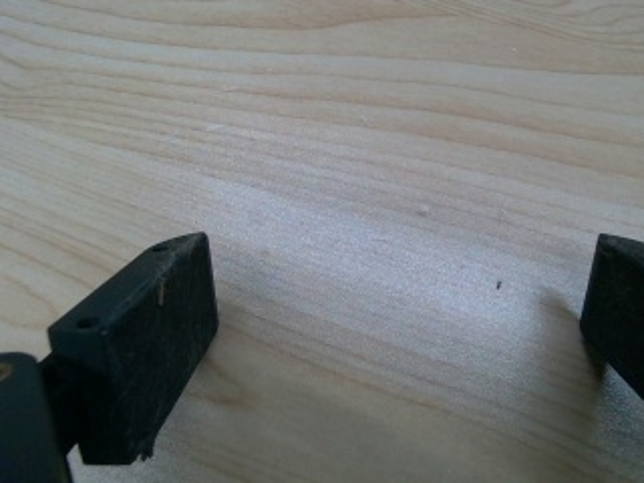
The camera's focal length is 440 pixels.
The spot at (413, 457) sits 8.6 cm from the camera.
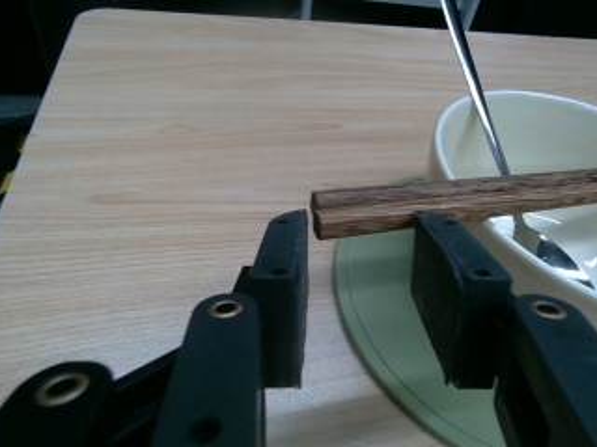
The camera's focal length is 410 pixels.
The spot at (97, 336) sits 15.1 cm from the camera.
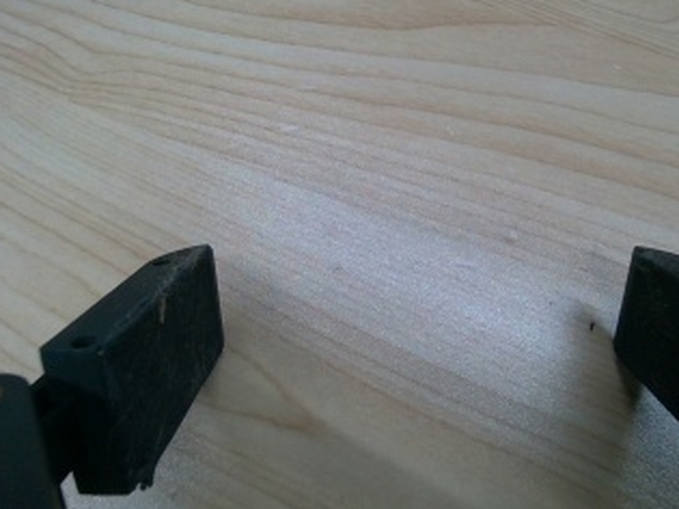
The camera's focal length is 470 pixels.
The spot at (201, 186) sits 12.0 cm from the camera.
